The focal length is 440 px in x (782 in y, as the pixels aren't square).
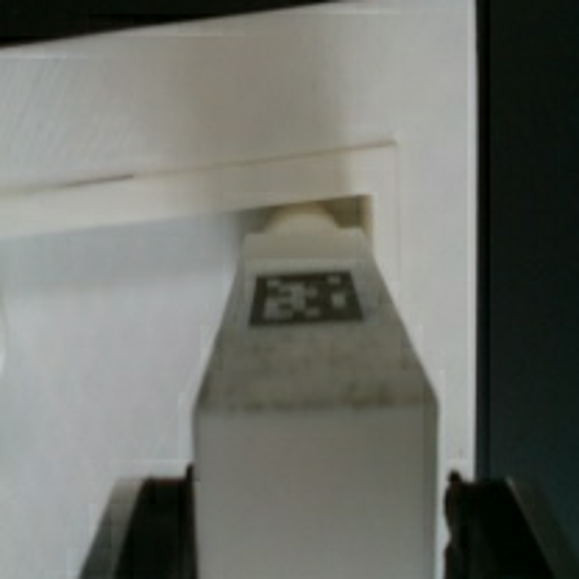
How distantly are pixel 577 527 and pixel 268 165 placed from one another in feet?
0.434

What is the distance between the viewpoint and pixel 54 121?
11.1 centimetres

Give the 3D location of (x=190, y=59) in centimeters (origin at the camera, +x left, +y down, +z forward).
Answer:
(2.4, -3.2, 10.8)

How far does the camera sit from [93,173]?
113 millimetres

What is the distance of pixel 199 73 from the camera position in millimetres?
109

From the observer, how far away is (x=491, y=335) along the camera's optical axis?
0.476 feet

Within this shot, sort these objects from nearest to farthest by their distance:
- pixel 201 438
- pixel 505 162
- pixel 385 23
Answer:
pixel 201 438 < pixel 385 23 < pixel 505 162

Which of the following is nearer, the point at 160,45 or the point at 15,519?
the point at 160,45

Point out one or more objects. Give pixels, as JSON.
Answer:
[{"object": "black-and-white square tag", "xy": [304, 299]}, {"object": "leg", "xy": [315, 332]}]

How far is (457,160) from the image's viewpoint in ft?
0.361

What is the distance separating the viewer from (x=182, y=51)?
0.108 meters

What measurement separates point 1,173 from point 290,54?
7.6 cm

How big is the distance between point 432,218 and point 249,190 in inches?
1.86

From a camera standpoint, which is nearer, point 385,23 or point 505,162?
point 385,23

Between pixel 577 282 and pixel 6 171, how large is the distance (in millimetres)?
169

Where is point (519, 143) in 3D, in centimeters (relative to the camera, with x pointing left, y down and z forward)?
(-7.1, -2.6, 13.6)

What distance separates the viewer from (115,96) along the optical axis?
0.361 ft

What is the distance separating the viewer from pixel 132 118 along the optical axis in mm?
111
